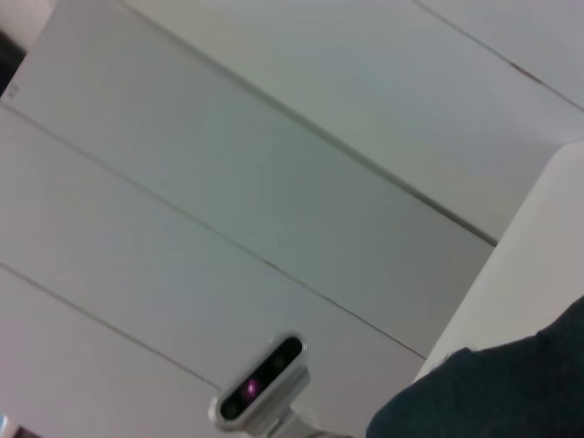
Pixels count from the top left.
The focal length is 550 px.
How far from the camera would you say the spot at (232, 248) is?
1.49 m
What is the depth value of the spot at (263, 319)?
1.51 m
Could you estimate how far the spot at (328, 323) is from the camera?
1.51 m
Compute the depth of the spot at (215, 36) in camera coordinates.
1.18 m
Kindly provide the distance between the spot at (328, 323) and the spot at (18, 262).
0.84 m
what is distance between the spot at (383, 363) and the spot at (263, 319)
0.35 m
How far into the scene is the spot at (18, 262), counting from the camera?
1.47 m
